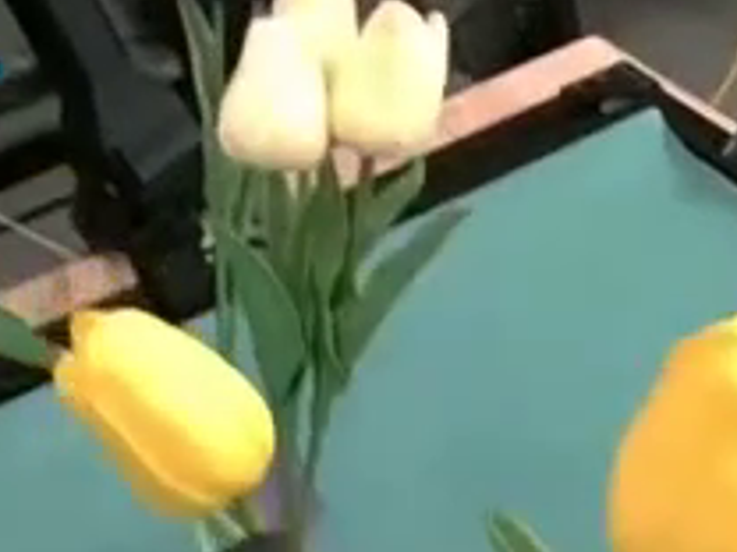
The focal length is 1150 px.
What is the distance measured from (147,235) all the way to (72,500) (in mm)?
193

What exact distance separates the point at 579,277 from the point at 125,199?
296 millimetres

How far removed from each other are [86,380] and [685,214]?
606mm

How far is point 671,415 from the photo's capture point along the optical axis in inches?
6.44

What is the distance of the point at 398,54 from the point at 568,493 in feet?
1.054

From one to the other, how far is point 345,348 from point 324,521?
0.274 meters

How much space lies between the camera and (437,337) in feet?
2.436

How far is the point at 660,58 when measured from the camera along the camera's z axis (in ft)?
9.369

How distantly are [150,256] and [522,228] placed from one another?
265 millimetres

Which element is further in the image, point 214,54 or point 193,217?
point 193,217

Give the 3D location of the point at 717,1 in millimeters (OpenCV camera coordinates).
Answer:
(922, -718, 3008)

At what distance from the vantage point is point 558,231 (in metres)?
0.797

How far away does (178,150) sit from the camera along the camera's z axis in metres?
0.766

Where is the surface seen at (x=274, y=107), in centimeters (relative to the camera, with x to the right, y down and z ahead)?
(-2.6, -4.8, 34.6)

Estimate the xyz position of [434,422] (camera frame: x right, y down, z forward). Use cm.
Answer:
(4.0, 8.7, 67.6)

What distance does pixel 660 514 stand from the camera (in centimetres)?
16.3

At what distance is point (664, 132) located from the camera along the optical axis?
2.805 ft

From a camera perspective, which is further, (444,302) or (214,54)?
(444,302)

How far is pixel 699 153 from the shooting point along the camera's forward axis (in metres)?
0.814

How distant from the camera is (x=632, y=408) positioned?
63.0cm
